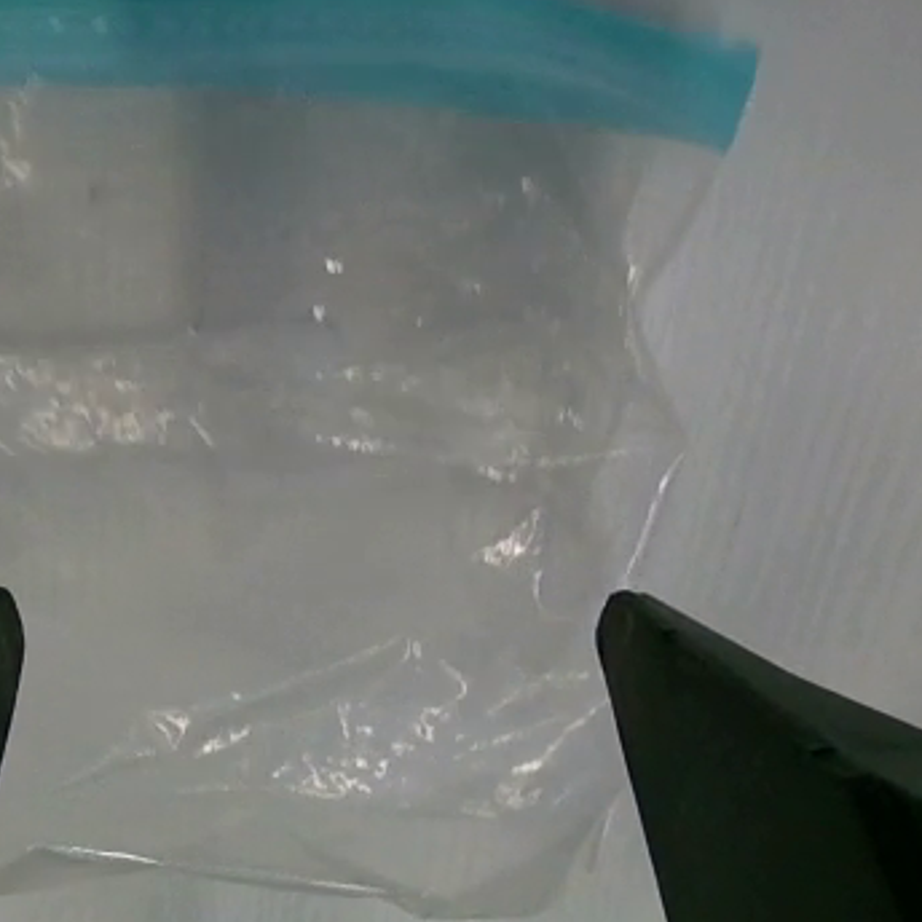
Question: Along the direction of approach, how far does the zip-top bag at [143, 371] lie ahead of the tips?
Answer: 6.3 cm

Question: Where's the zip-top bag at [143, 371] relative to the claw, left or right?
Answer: left

